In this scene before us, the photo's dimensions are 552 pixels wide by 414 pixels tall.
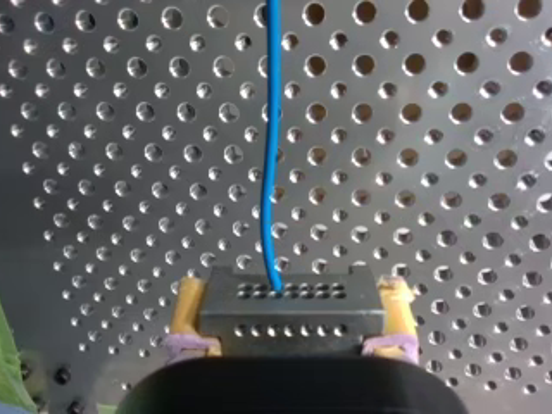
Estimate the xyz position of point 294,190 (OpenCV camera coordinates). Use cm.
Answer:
(0.9, -0.8, 24.8)

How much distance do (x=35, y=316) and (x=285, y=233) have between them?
0.565 feet

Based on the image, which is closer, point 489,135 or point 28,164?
point 489,135

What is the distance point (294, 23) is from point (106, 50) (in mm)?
85

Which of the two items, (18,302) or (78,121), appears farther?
(18,302)

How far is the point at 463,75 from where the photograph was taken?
0.210 metres

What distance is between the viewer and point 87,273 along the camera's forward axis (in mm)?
296

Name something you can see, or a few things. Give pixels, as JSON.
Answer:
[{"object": "black connector", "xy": [290, 299]}, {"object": "blue cable", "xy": [271, 156]}]

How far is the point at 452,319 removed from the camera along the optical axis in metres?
0.263

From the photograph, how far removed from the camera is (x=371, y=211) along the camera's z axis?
24.5cm

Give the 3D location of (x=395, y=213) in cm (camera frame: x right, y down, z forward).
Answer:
(5.6, 0.3, 24.3)

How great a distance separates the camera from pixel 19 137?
263 mm

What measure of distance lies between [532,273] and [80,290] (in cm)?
24.3

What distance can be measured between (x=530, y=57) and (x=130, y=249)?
0.211m

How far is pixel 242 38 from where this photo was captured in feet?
0.730

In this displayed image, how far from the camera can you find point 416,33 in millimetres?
206

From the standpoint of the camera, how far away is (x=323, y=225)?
25.3 centimetres
